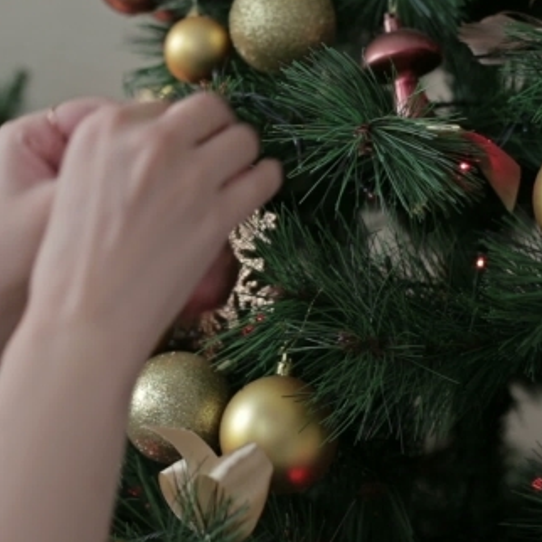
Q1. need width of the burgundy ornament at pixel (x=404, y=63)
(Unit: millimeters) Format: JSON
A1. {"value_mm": 36}

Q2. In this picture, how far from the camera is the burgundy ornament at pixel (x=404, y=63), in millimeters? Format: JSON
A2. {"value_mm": 874}

